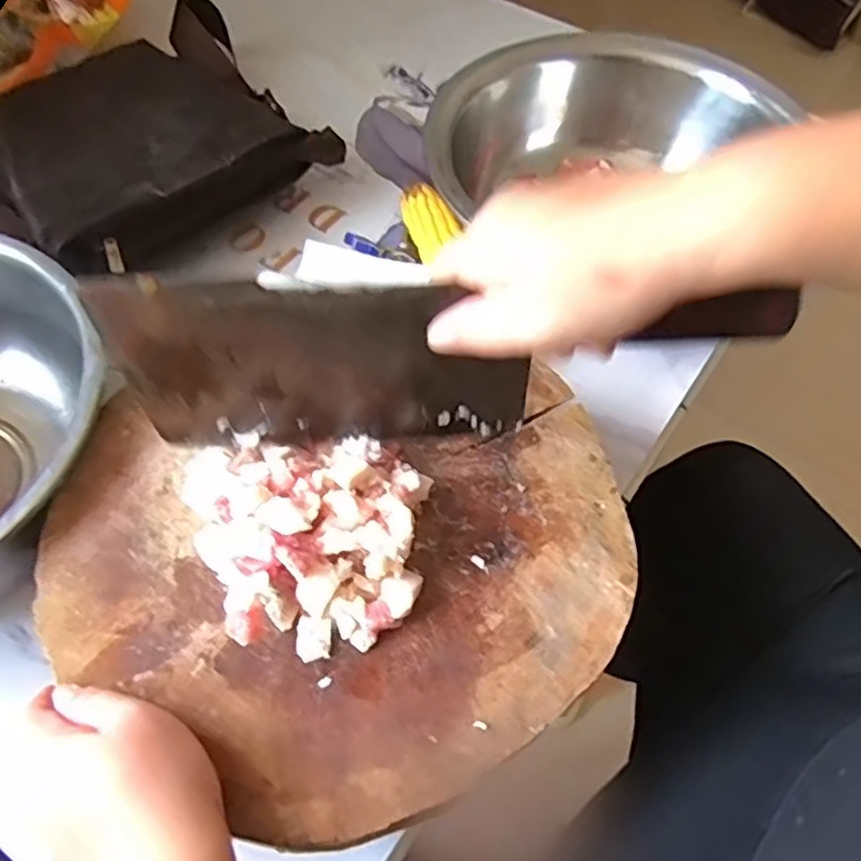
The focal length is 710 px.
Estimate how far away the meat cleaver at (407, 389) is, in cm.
33.4
